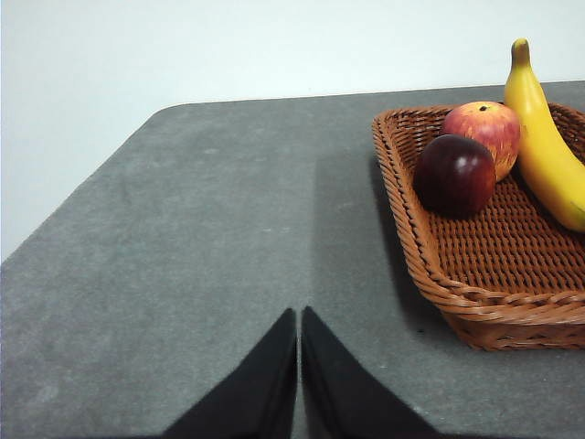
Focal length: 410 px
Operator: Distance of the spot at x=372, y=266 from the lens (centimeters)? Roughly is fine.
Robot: Close to 32 centimeters.
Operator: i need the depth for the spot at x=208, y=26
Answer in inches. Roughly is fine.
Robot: Approximately 26 inches.
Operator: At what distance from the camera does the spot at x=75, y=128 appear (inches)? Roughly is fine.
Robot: Looks like 29 inches.
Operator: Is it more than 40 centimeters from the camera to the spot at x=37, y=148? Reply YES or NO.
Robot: YES.
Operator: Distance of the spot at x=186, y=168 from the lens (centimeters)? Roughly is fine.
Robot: Roughly 49 centimeters.
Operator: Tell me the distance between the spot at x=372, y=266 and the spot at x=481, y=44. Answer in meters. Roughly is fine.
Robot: Around 0.51 meters.
